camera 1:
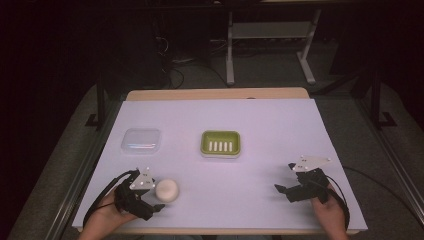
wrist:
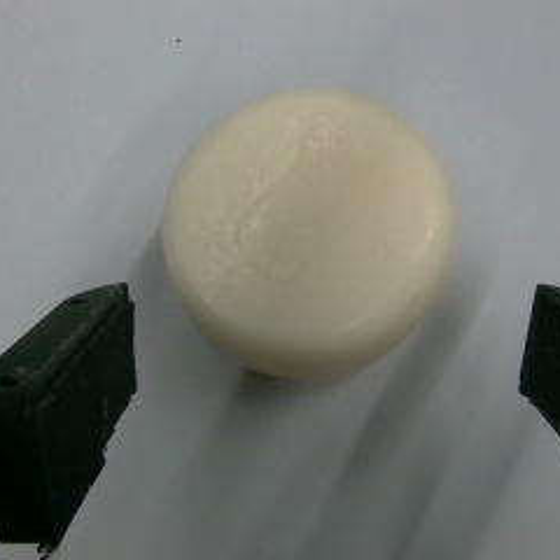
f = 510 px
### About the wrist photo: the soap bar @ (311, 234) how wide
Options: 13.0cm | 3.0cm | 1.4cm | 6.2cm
6.2cm

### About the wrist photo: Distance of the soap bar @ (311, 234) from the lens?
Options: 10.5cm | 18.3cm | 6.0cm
10.5cm

